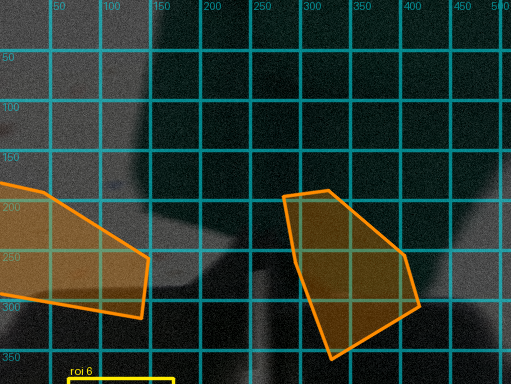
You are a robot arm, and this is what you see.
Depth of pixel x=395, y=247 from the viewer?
about 21.7 cm
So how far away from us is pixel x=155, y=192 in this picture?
about 22.8 cm
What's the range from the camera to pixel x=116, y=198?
about 27.0 cm
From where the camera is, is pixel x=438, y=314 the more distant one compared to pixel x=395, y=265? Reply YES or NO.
NO
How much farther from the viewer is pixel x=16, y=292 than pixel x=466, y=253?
about 8.7 cm
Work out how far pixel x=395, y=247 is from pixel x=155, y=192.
about 17.5 cm
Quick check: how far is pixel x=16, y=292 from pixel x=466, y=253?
about 41.9 cm
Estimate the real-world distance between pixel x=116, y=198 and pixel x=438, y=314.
about 27.9 cm
